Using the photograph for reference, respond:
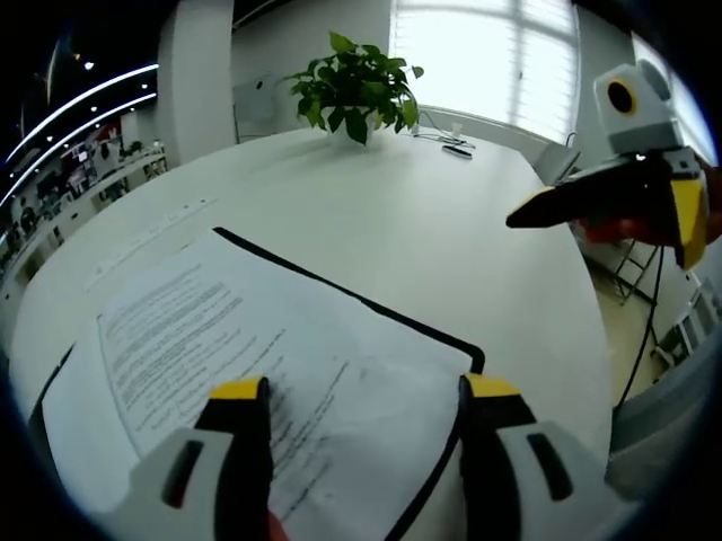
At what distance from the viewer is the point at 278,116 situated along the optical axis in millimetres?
2341

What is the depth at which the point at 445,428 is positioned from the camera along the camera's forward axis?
0.095 meters

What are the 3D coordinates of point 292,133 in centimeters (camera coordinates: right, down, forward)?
(-33.8, -65.1, 95.7)

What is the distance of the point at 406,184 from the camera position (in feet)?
1.275

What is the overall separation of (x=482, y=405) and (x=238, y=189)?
445 mm

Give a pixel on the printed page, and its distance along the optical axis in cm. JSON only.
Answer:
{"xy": [227, 327], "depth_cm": 14.2}

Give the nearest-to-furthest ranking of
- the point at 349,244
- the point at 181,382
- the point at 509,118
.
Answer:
1. the point at 181,382
2. the point at 349,244
3. the point at 509,118

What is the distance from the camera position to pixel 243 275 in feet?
0.606

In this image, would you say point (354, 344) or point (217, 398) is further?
point (354, 344)

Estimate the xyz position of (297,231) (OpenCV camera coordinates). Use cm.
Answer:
(-7.5, -4.4, 25.6)

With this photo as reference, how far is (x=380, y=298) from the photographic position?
184 mm

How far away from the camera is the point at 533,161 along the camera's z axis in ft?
4.992

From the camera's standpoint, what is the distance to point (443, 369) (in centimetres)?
12.3

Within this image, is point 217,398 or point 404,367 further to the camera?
point 404,367

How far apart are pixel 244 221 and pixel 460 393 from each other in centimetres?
29.6

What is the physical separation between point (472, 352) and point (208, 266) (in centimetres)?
23.6

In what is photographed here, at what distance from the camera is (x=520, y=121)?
1.407m

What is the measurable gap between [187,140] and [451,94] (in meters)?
2.599
